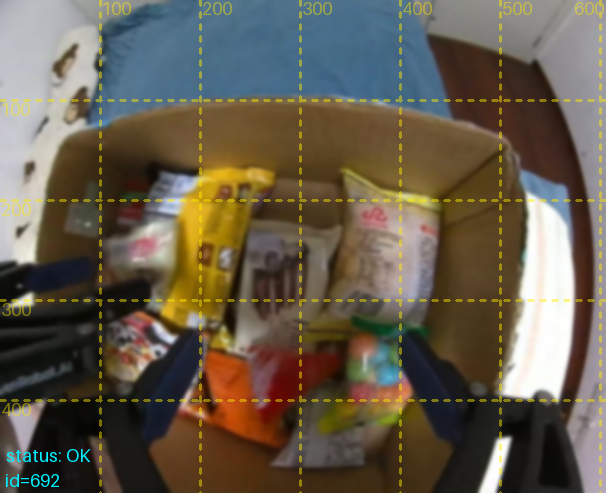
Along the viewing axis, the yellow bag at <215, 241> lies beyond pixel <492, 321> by 8.3 cm.
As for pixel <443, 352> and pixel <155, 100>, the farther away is pixel <155, 100>.
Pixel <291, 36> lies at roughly 51.7 cm from the camera.
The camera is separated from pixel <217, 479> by 13.6 cm.
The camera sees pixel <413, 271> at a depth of 17.0 cm.
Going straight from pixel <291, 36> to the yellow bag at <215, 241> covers 61.4 cm.
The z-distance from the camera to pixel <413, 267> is 17.0 cm.
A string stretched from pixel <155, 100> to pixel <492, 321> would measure 86.1 cm.
